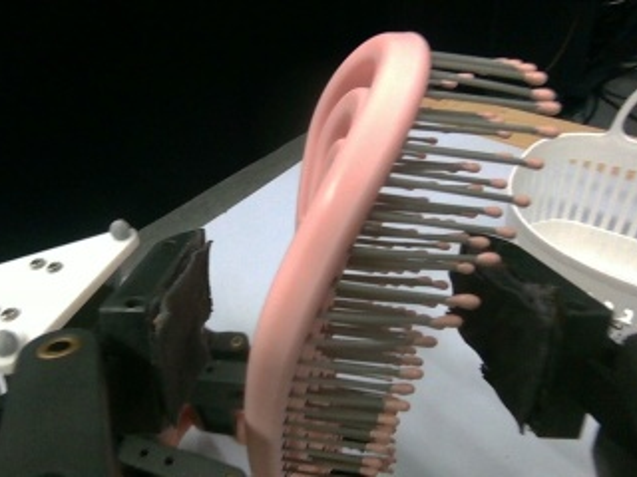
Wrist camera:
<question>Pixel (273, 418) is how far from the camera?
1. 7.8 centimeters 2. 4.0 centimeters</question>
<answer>1</answer>
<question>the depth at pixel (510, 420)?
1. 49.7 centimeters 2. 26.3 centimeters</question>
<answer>2</answer>
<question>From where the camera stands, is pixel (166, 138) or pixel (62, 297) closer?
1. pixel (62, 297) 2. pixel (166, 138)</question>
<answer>1</answer>
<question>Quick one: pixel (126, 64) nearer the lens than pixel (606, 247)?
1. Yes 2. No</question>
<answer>2</answer>
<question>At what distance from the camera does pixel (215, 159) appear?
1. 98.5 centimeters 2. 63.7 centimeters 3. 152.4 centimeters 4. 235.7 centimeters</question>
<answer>3</answer>
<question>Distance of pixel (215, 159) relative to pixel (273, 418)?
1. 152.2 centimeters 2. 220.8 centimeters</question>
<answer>1</answer>
